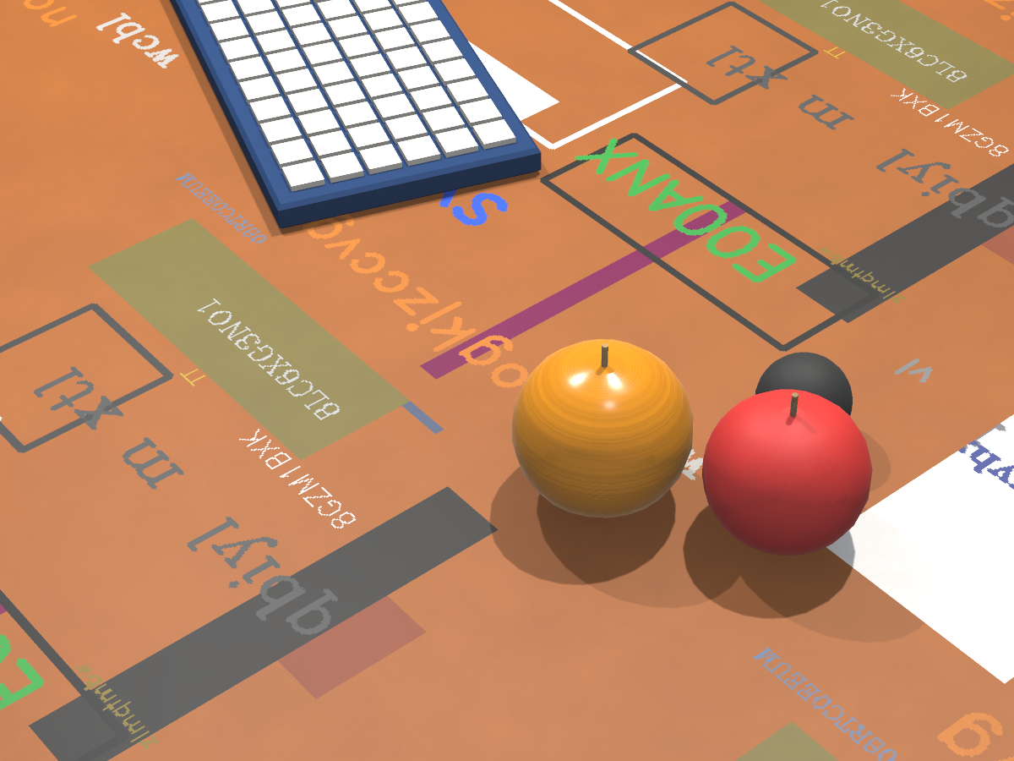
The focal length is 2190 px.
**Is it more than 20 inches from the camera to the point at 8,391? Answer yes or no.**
yes

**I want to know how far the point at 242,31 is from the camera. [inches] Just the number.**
44.0

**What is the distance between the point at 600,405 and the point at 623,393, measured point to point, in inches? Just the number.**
0.4

